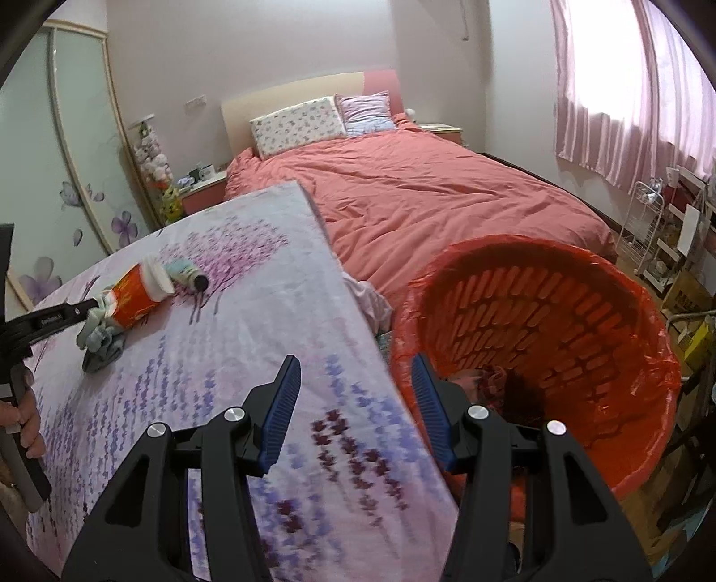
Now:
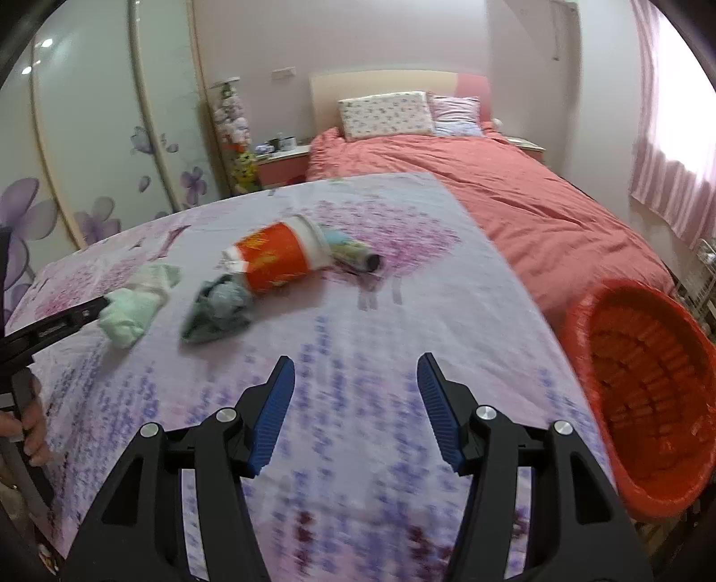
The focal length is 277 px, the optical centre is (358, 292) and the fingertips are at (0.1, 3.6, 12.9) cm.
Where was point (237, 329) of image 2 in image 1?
[114, 356]
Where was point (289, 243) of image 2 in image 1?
[138, 283]
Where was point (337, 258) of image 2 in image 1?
[181, 284]
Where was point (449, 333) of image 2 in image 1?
[247, 333]
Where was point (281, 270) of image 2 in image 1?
[137, 306]
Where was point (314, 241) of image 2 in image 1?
[151, 278]
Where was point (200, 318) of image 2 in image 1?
[90, 352]
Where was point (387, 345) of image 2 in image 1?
[199, 351]
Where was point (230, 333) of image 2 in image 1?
[111, 360]
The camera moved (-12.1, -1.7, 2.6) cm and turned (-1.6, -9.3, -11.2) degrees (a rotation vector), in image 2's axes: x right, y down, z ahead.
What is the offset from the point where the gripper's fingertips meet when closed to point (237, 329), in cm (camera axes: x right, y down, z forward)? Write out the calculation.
Same point in image 1: (114, 356)
Lens distortion: too large to triangulate
Depth ≈ 20.6 cm
Right of the camera ≈ -9.7 cm
Down from the camera ≈ 2.9 cm
Offset = (right, down, depth) - fingertips = (-9.7, 2.9, 20.6) - (0.1, 3.6, 12.9) = (-9.8, -0.7, 7.7) cm
If I closed now, would that point be between the fingertips? no
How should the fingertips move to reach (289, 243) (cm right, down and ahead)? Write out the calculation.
Same point in image 1: (138, 283)
Lens distortion: too large to triangulate
Depth ≈ 21.9 cm
Right of the camera ≈ -5.6 cm
Down from the camera ≈ -4.0 cm
Offset = (right, down, depth) - fingertips = (-5.6, -4.0, 21.9) - (0.1, 3.6, 12.9) = (-5.7, -7.6, 9.0) cm
If I closed now, would that point be between the fingertips? no
